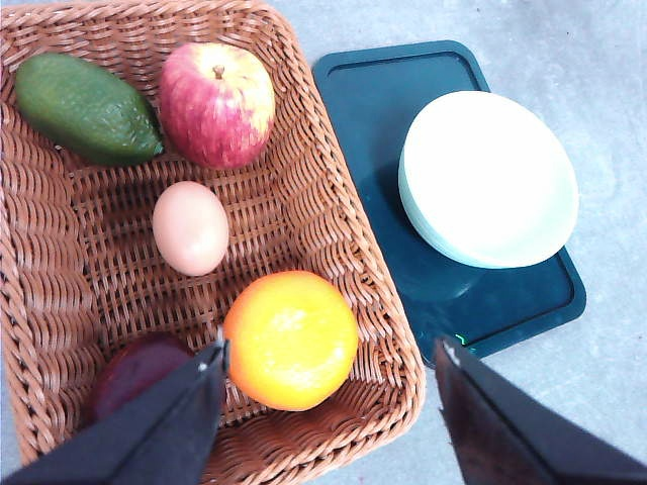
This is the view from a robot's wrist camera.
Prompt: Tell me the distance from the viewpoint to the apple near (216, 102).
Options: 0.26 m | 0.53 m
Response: 0.26 m

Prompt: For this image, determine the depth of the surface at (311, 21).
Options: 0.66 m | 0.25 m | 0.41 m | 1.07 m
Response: 0.41 m

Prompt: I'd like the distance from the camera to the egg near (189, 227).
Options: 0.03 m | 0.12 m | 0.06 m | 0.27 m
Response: 0.27 m

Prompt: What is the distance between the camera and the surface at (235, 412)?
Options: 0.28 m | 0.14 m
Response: 0.28 m

